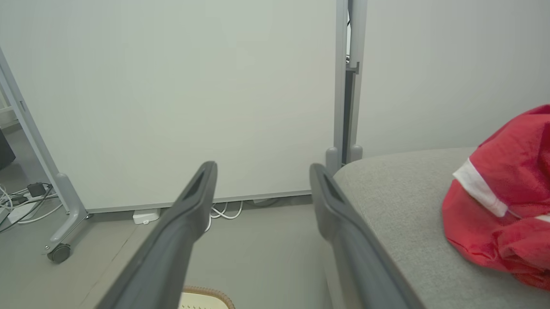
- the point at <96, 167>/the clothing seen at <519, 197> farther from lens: The point at <96, 167>
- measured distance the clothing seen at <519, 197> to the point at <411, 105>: 58.2 cm
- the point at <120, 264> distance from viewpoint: 70.1 cm
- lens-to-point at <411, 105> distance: 73.4 cm
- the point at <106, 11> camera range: 58.6 cm
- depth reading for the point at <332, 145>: 78.1 cm
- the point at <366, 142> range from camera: 78.7 cm
